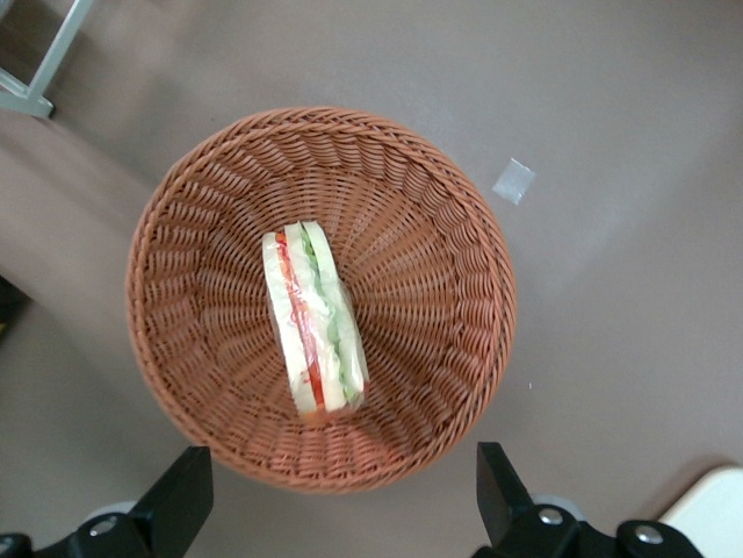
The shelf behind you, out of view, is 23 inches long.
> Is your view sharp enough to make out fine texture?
Yes, it's reasonably sharp
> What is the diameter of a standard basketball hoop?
18 inches (about 46 cm)
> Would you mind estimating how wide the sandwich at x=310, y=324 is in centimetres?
5.4
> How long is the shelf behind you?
23 inches
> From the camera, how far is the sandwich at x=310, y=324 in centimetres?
29.6
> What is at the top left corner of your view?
Part of a pale, light-coloured frame
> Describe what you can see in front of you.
A round, brown woven basket sits on a plain grey surface with a wrapped sandwich inside it, showing red and green fillings between white layers. Two black gripper fingers reach in from the bottom edge, and a small clear piece of what looks like tape lies to the upper right of the basket. Parts of other objects show at the edges, including a pale frame at the top left and a white rounded corner at the bottom right.
